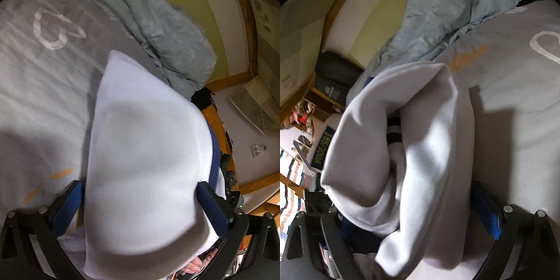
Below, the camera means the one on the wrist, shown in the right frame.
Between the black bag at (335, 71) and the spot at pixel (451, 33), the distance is 99.4 centimeters.
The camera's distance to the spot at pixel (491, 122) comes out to 12.2 centimeters.
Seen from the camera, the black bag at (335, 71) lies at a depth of 86.2 centimeters.
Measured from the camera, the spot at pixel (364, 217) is 6.4 centimeters away.
